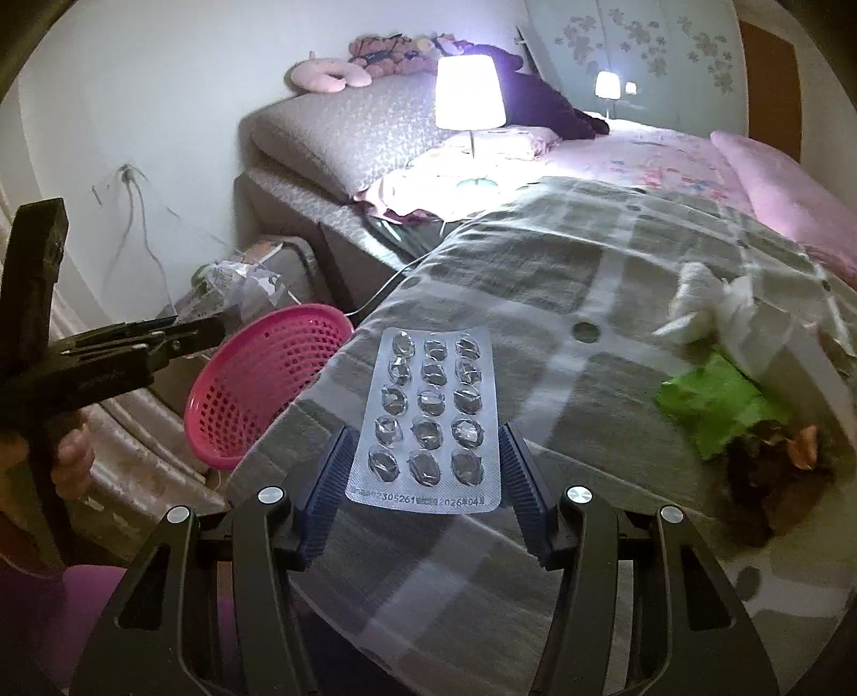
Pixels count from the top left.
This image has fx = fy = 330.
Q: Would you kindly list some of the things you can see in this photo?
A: I can see a bed with a checked cover, lamps, a pink basket, a blister pack, a neck pillow and some crumpled scraps.
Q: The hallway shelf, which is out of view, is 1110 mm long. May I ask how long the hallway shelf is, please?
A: 1110 mm
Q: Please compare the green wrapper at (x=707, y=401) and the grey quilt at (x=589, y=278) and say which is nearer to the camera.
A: green wrapper
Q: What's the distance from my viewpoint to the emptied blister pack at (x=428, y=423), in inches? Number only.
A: 5.1
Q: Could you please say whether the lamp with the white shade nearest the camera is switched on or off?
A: That lamp is switched on and glowing brightly.
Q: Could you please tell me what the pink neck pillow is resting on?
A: The pink neck pillow is resting on top of the large grey cushioned headboard or pillow.
